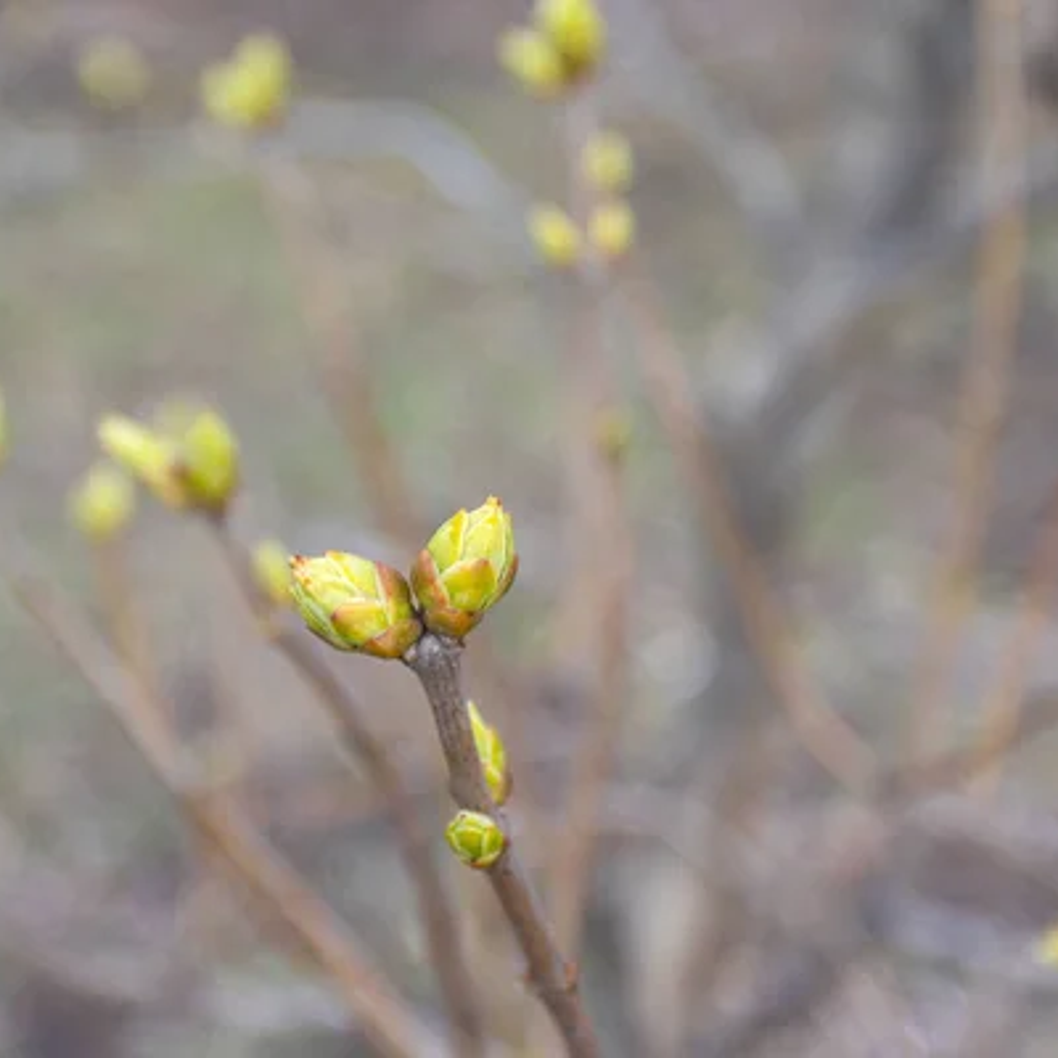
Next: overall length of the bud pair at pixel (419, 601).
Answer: 2.0 cm
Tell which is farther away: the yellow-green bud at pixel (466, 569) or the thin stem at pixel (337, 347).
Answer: the thin stem
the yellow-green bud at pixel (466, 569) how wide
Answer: 0.8 cm
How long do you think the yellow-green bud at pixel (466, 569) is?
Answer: 1.3 cm
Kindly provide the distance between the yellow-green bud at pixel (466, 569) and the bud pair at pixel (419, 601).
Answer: 0.5 cm
